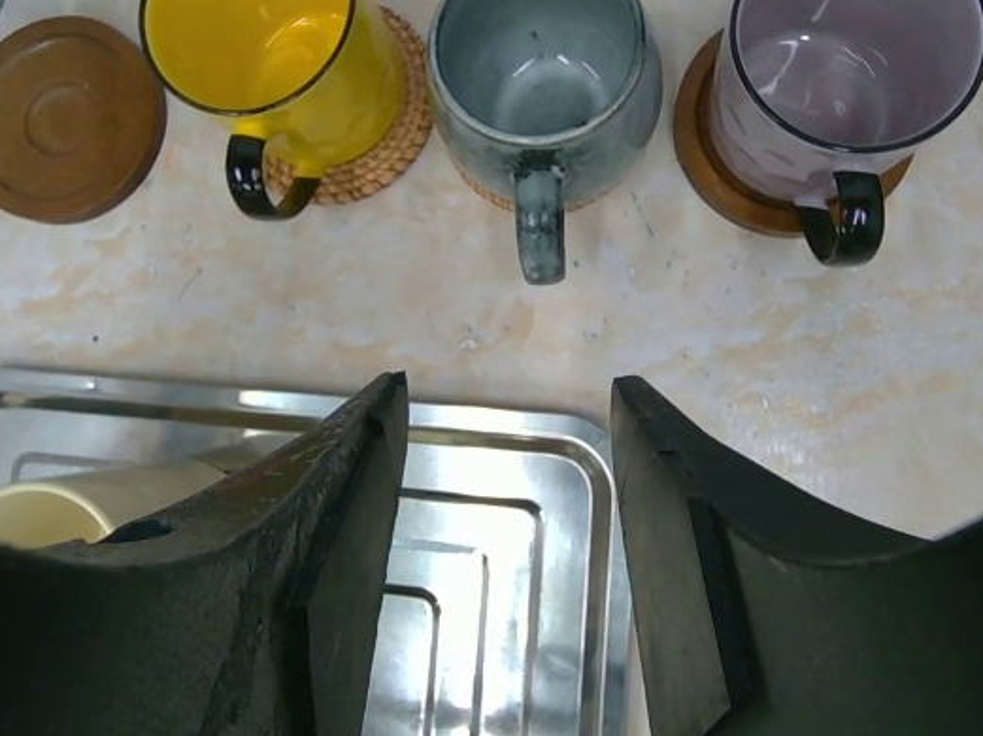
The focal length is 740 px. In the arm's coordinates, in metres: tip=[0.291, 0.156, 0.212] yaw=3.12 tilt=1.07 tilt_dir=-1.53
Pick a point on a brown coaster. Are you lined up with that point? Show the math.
Brown coaster: at (761, 214)
Going straight down, the gripper lands at: (565, 414)
Gap right in the image ≈ 0.090 m
Gap up in the image ≈ 0.089 m
Image right, in the arm's axes = (cos(yaw), sin(yaw)) = (cos(3.12), sin(3.12)) = (-1.000, 0.022)
Image up, in the arm's axes = (-sin(yaw), cos(yaw)) = (-0.022, -1.000)
Move = gap right × image right + gap up × image up = 0.090 × (-1.000, 0.022) + 0.089 × (-0.022, -1.000) = (-0.092, -0.087) m
Goal = tip + move = (0.291, 0.156) + (-0.092, -0.087) = (0.199, 0.069) m
Distance to move = √((-0.092)² + (-0.087)²) = 0.127 m
Lined up (within 0.02 m)? 0.127 ≥ 0.02, so no
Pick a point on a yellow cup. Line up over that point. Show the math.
Yellow cup: at (266, 31)
Going straight down, the gripper lands at: (565, 414)
Gap right in the image ≈ -0.139 m
Gap up in the image ≈ 0.181 m
Image right, in the arm's axes = (cos(yaw), sin(yaw)) = (cos(3.12), sin(3.12)) = (-1.000, 0.022)
Image up, in the arm's axes = (-sin(yaw), cos(yaw)) = (-0.022, -1.000)
Move = gap right × image right + gap up × image up = -0.139 × (-1.000, 0.022) + 0.181 × (-0.022, -1.000) = (0.135, -0.184) m
Goal = tip + move = (0.291, 0.156) + (0.135, -0.184) = (0.426, -0.028) m
Distance to move = √(0.135² + (-0.184)²) = 0.228 m
Lined up to begin with (within 0.02 m)? 0.228 ≥ 0.02, so no
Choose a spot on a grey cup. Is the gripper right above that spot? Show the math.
Grey cup: at (542, 53)
Going straight down, the gripper lands at: (565, 414)
Gap right in the image ≈ -0.008 m
Gap up in the image ≈ 0.166 m
Image right, in the arm's axes = (cos(yaw), sin(yaw)) = (cos(3.12), sin(3.12)) = (-1.000, 0.022)
Image up, in the arm's axes = (-sin(yaw), cos(yaw)) = (-0.022, -1.000)
Move = gap right × image right + gap up × image up = -0.008 × (-1.000, 0.022) + 0.166 × (-0.022, -1.000) = (0.004, -0.166) m
Goal = tip + move = (0.291, 0.156) + (0.004, -0.166) = (0.295, -0.010) m
Distance to move = √(0.004² + (-0.166)²) = 0.166 m
Lined up (within 0.02 m)? 0.166 ≥ 0.02, so no
